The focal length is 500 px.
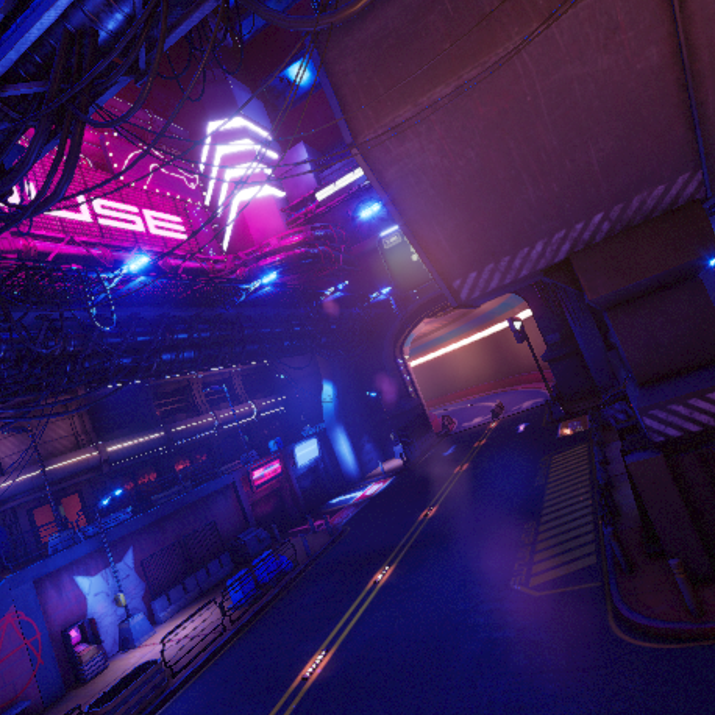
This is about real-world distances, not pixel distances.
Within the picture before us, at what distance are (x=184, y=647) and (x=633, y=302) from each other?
18534 millimetres

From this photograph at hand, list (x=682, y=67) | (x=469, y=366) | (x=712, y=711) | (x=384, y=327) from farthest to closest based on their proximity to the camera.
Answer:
(x=469, y=366) → (x=384, y=327) → (x=682, y=67) → (x=712, y=711)

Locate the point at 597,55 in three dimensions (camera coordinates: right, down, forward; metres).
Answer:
(4.19, -5.29, 8.58)

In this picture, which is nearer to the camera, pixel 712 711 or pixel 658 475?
pixel 712 711

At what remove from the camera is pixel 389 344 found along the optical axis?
45.6 metres

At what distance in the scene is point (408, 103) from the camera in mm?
9308

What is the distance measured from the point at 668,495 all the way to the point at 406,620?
778 cm

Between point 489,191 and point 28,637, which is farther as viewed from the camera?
point 28,637

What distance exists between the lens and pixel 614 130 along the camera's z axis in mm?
9492

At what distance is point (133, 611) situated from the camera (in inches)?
867

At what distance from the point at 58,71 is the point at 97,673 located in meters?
20.1

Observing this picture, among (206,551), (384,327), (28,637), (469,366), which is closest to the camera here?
(28,637)

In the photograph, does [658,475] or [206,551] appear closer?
[658,475]

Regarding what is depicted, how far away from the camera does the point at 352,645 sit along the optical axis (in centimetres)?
1415

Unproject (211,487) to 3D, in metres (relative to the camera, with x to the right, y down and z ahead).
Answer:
(-8.12, 7.19, 27.97)

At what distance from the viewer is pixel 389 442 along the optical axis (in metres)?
44.4

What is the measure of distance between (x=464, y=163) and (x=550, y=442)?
22273 millimetres

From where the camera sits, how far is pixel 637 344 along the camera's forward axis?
452 inches

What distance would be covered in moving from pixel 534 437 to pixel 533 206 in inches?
920

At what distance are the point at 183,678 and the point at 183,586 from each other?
870cm

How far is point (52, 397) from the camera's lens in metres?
28.1

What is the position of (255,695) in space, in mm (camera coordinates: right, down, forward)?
(-2710, 8906, 13514)

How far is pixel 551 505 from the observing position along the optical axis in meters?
18.9
